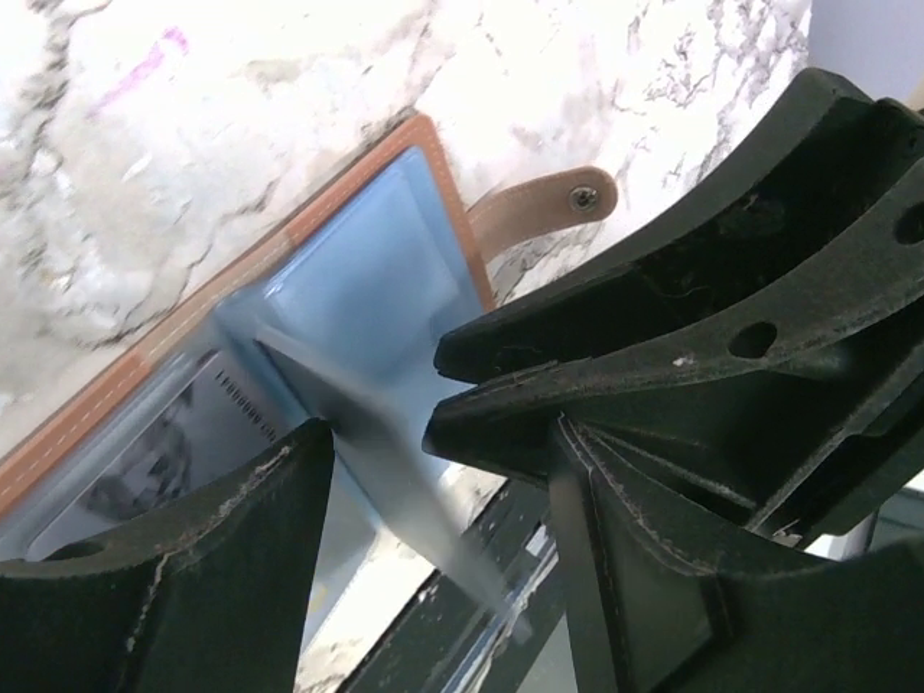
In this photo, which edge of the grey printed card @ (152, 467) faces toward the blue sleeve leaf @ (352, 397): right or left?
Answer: Right
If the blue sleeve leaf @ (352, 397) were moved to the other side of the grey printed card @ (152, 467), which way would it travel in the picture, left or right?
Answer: Left
